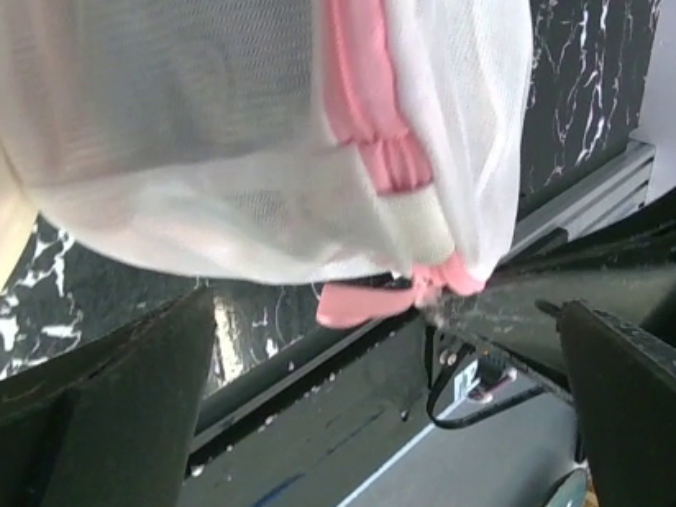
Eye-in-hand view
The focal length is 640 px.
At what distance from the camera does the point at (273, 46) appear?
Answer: 0.136m
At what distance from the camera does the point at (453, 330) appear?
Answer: 0.208m
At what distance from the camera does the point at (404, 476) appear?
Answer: 0.535m
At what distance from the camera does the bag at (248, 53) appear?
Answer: 0.139m
